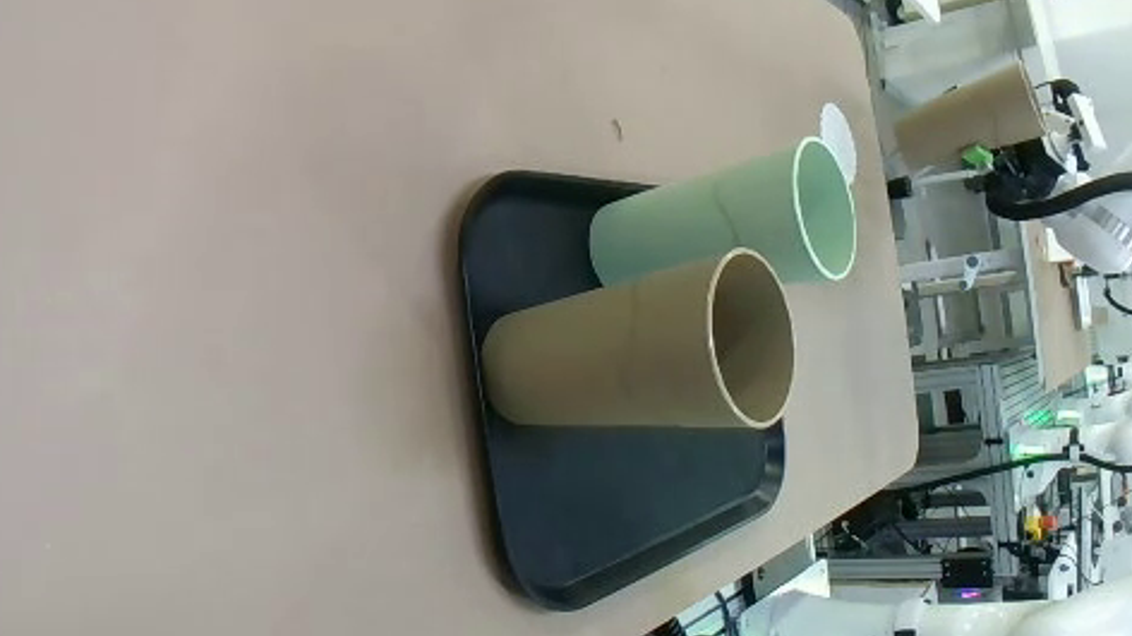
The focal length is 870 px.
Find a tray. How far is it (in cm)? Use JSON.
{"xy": [593, 505], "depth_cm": 54.8}
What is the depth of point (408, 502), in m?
0.43
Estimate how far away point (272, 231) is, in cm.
37.2
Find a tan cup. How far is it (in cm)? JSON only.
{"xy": [684, 344], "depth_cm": 38.7}
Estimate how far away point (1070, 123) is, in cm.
92.6
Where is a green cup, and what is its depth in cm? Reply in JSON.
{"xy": [780, 205], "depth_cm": 47.7}
